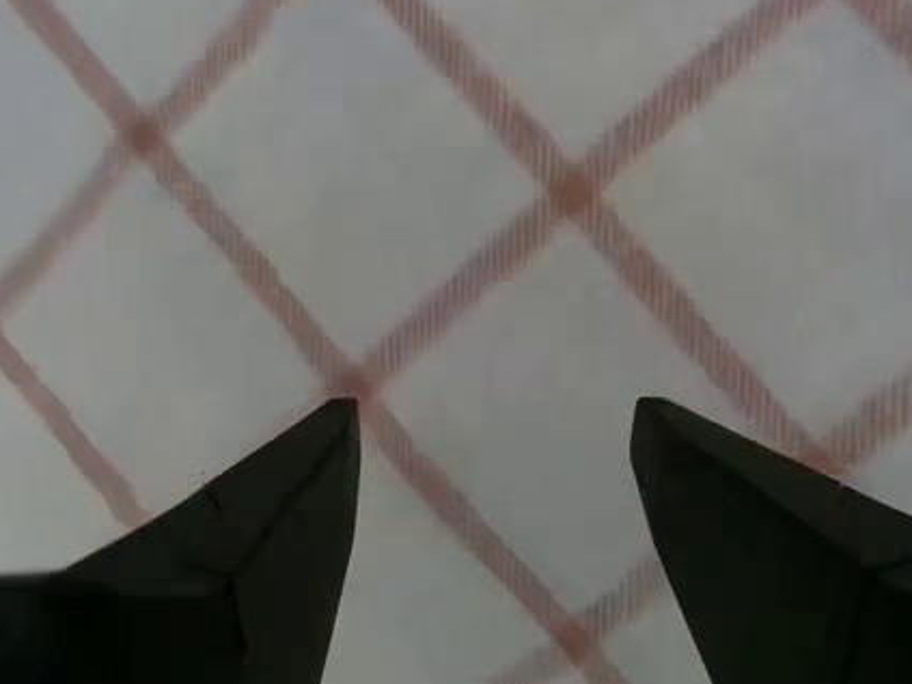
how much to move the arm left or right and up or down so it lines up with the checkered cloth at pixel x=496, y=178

Move 0.1 cm left and 3.2 cm up.

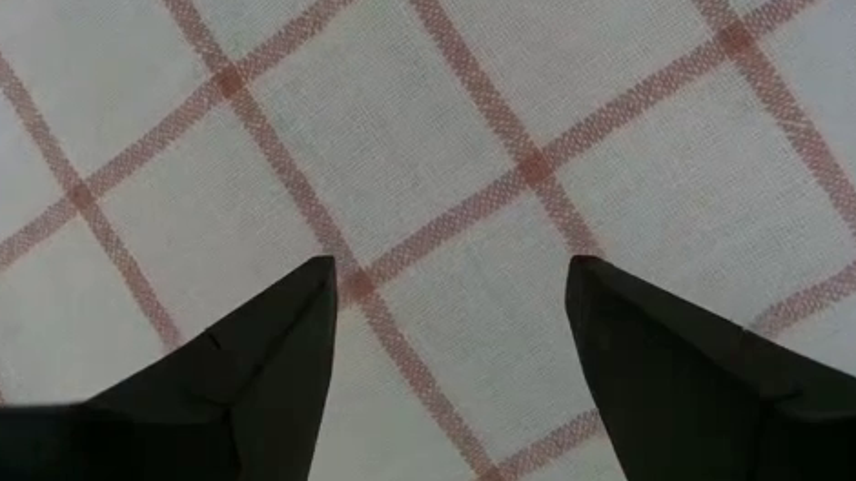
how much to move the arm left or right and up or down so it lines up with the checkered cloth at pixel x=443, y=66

Move 0.2 cm left and 3.1 cm up.

